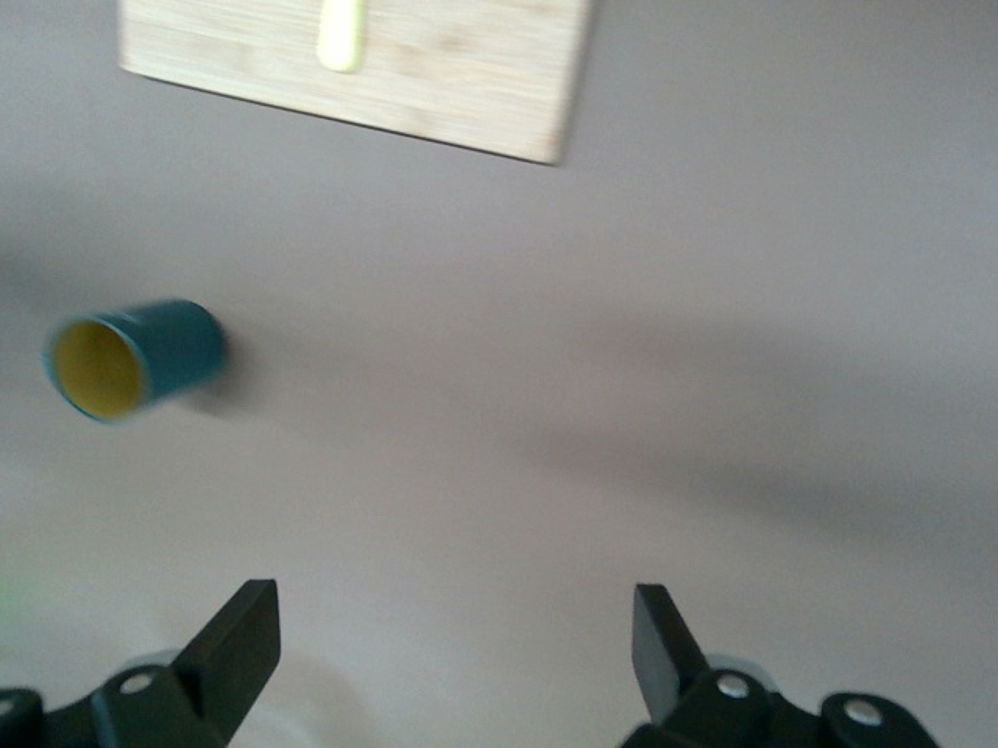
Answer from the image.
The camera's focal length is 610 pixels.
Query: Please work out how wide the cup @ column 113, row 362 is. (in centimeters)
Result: 7.1cm
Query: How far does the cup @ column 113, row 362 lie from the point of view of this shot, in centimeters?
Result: 47.3cm
